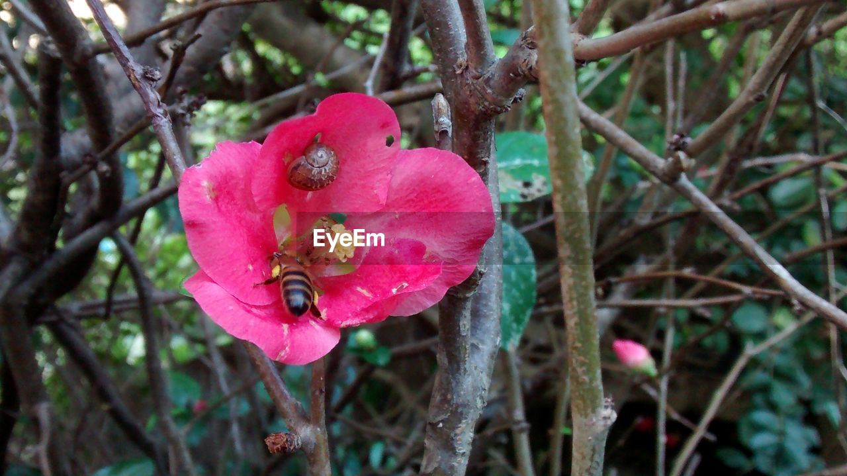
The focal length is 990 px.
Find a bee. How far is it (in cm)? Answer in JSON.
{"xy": [293, 285], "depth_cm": 14.0}
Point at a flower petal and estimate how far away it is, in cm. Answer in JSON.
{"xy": [437, 218], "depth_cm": 14.5}
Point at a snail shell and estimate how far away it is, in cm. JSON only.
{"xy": [313, 167], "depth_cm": 14.7}
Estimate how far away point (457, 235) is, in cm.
14.1
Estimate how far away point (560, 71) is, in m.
0.102
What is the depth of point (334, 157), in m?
0.149
